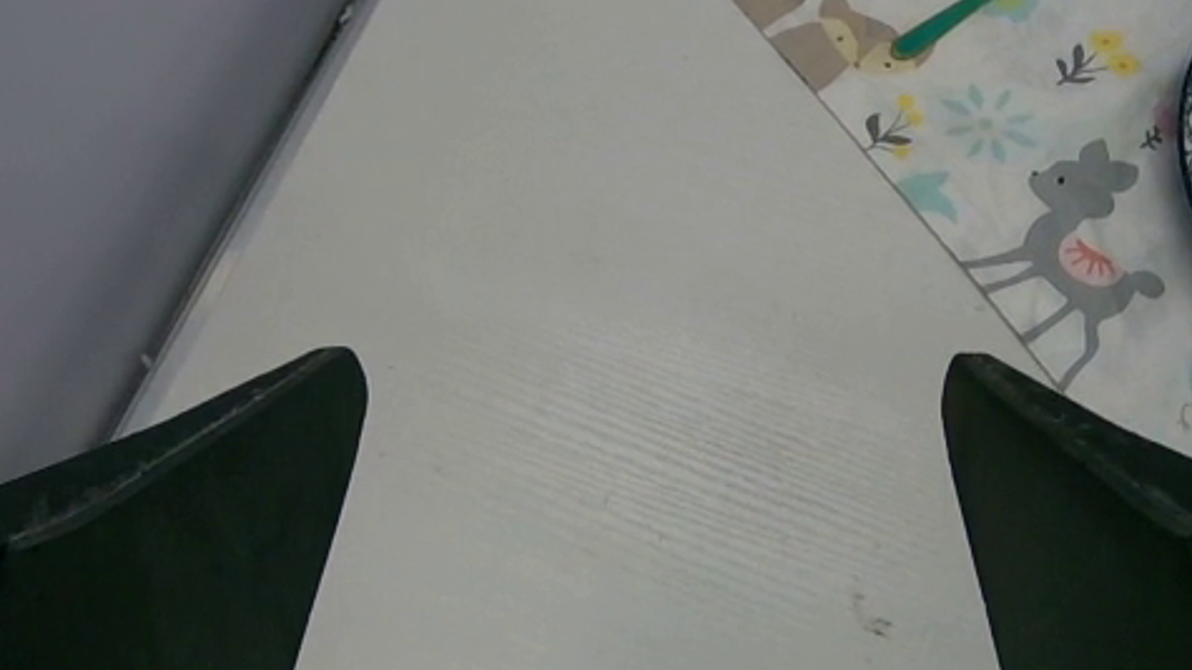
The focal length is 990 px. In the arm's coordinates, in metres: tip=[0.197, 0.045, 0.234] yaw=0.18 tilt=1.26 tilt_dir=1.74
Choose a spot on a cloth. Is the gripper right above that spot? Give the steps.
Cloth: at (1002, 114)
Going straight down, the gripper lands at: (665, 531)
Error right in the image: about 0.145 m
Error up in the image: about 0.175 m
Image right, in the arm's axes = (cos(yaw), sin(yaw)) = (cos(0.18), sin(0.18)) = (0.984, 0.179)
Image up, in the arm's axes = (-sin(yaw), cos(yaw)) = (-0.179, 0.984)
Move = error right * image right + error up * image up = 0.145 * (0.984, 0.179) + 0.175 * (-0.179, 0.984) = (0.111, 0.198) m
New position = tip + move = (0.197, 0.045) + (0.111, 0.198) = (0.308, 0.243) m
Length of the move = sqrt(0.111^2 + 0.198^2) = 0.227 m
Lined up (within 0.02 m)? 0.227 >= 0.02, so no
